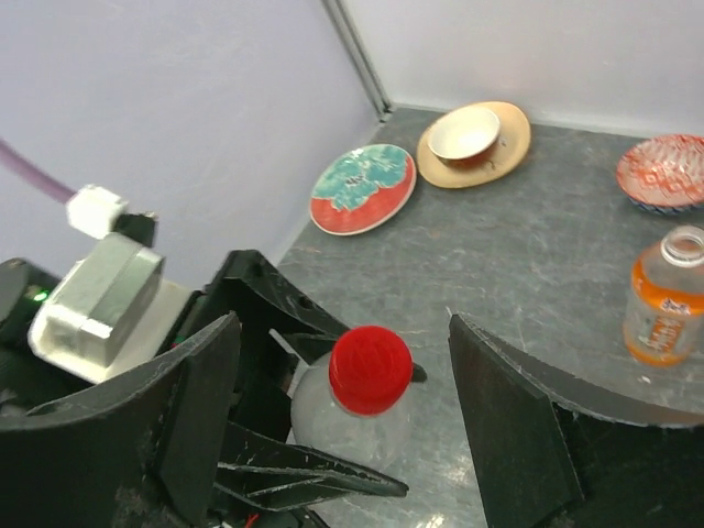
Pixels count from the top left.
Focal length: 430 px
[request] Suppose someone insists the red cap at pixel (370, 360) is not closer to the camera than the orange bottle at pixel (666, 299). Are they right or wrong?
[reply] wrong
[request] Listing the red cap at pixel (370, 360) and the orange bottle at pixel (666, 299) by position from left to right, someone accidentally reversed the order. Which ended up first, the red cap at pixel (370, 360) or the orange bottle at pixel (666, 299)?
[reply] the orange bottle
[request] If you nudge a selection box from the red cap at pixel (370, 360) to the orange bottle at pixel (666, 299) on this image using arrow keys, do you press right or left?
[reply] right
